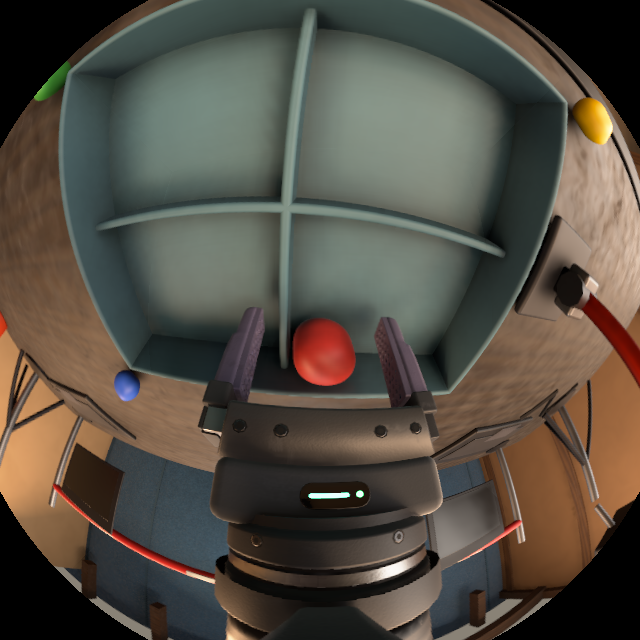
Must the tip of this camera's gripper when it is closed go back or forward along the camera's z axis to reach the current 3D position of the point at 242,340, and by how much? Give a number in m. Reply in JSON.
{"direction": "back", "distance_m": 0.031}

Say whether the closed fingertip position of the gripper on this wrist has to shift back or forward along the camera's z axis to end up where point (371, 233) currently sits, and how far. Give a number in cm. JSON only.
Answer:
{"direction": "back", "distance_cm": 2.0}

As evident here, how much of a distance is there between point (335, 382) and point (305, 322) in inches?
1.58

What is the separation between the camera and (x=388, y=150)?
8.1cm

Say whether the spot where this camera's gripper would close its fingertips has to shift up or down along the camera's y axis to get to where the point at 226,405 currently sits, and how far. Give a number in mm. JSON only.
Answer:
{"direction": "down", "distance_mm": 30}

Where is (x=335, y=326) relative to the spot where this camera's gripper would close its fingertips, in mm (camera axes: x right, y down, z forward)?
(8, 2, 0)

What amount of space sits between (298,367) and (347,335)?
3.6 centimetres

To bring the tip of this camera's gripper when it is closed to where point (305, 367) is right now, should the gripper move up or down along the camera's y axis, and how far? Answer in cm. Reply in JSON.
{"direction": "down", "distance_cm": 2.4}

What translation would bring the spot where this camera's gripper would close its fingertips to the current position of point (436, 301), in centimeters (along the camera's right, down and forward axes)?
(8.1, -1.5, 0.8)

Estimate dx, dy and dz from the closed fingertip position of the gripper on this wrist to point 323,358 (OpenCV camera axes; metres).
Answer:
(0.001, 0.019, -0.015)

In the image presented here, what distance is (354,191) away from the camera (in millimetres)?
96

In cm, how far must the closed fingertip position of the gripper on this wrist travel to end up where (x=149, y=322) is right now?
14.8

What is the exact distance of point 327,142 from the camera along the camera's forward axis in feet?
0.26

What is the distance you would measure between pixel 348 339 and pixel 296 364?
0.04 m

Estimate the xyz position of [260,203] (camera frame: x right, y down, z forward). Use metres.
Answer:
(-0.025, -0.050, 0.082)

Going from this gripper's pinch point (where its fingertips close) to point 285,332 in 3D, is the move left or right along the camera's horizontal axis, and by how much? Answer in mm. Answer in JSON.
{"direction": "left", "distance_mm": 21}

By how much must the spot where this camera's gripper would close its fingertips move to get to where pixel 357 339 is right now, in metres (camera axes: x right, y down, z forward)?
(0.027, 0.013, 0.030)

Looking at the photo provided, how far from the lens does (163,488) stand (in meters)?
1.43

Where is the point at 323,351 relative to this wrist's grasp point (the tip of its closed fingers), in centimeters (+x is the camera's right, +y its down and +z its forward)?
(0.1, 1.5, -1.5)

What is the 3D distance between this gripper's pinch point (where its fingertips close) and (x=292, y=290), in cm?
2.7
